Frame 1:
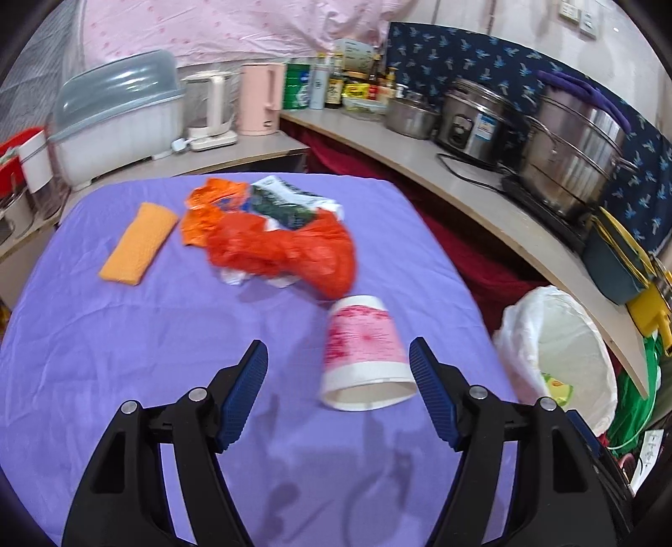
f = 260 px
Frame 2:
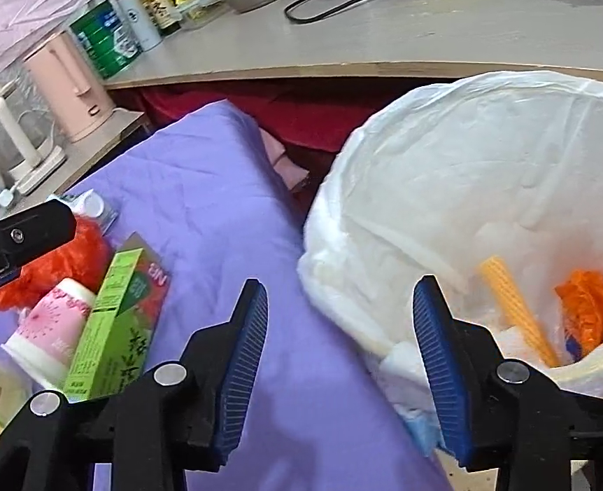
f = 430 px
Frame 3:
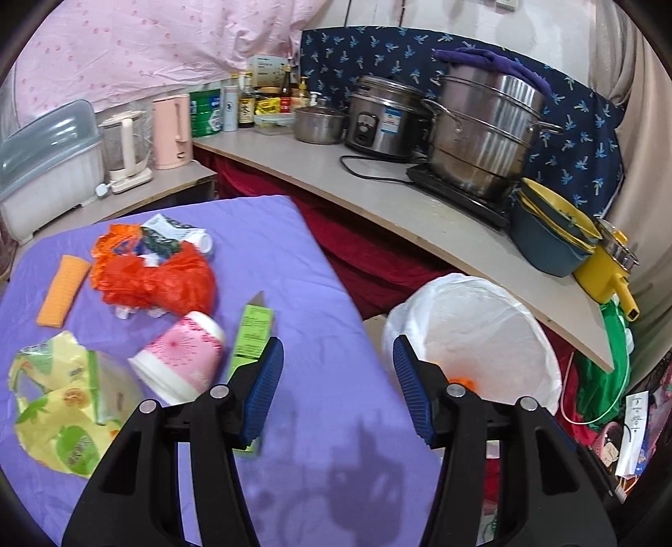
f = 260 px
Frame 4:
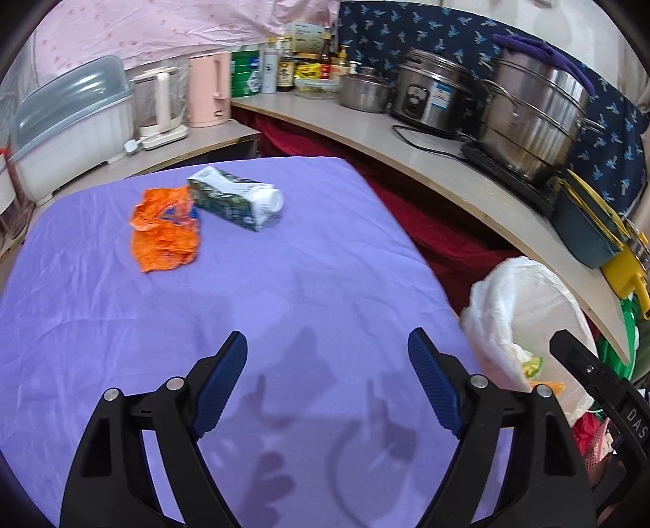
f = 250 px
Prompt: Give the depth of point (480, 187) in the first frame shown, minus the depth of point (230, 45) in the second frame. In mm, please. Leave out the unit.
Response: -131

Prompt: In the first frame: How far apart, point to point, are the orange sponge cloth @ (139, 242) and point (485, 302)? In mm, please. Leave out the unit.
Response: 634

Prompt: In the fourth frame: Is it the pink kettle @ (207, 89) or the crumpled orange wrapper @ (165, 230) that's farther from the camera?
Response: pink kettle

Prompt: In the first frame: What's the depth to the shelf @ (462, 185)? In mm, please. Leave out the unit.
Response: 516

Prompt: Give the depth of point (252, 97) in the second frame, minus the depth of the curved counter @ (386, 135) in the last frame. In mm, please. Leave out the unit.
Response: 151

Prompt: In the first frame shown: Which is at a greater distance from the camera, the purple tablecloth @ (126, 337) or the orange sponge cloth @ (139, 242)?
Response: orange sponge cloth

